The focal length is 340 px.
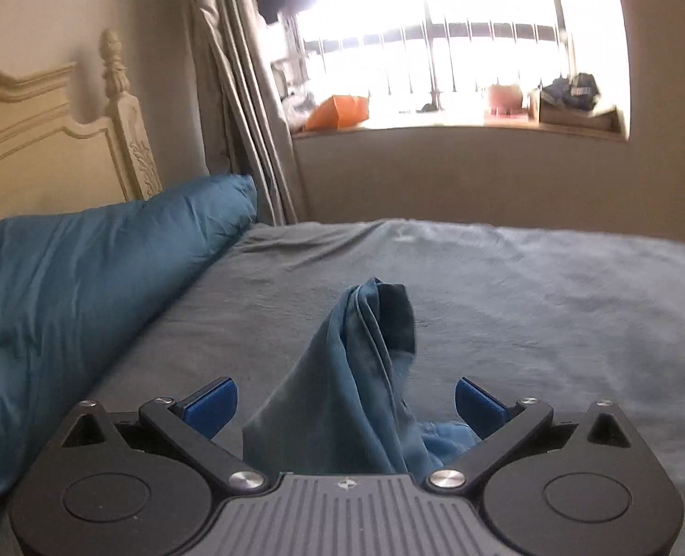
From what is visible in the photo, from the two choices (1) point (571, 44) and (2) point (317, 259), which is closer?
(2) point (317, 259)

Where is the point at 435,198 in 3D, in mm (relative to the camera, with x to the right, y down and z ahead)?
(361, -310, 1284)

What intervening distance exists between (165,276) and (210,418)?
557 mm

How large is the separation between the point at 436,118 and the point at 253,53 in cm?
80.3

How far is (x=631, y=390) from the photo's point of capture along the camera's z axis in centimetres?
26.5

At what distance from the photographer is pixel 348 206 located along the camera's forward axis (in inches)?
56.76

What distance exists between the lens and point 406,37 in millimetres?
1495

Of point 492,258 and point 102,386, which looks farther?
point 492,258

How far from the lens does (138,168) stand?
0.99m

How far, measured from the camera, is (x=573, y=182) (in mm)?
1029

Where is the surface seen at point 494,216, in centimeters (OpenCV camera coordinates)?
(57.7, -24.2, 121.0)

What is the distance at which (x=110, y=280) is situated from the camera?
48.4cm

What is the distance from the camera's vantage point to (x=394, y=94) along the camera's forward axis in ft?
5.46

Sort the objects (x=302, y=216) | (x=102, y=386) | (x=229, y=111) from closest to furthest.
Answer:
1. (x=102, y=386)
2. (x=229, y=111)
3. (x=302, y=216)

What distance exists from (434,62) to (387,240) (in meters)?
1.42

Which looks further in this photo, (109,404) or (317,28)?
(317,28)

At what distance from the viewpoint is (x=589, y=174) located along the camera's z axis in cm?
98.8

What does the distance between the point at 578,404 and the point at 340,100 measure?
53.85 inches

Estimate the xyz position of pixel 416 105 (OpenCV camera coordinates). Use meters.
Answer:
(0.387, -0.932, 1.656)

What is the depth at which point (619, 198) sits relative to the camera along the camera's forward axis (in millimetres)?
958

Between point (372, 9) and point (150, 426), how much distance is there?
206.3cm

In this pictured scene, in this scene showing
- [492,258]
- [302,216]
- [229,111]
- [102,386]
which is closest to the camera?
[102,386]

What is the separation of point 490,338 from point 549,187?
99.0 cm
